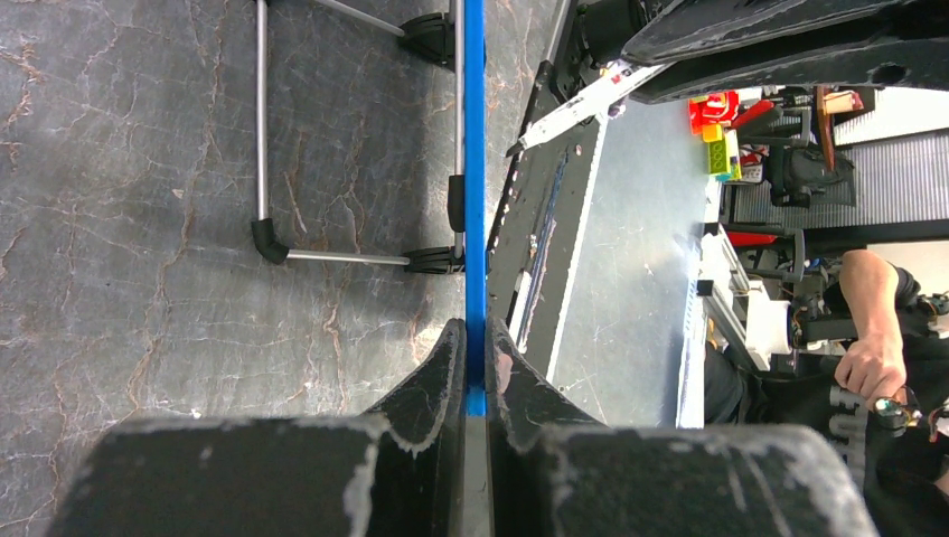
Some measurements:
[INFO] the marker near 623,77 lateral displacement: Right: 53mm.
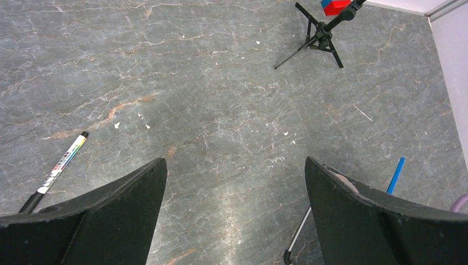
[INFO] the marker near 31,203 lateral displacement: Left: 280mm.
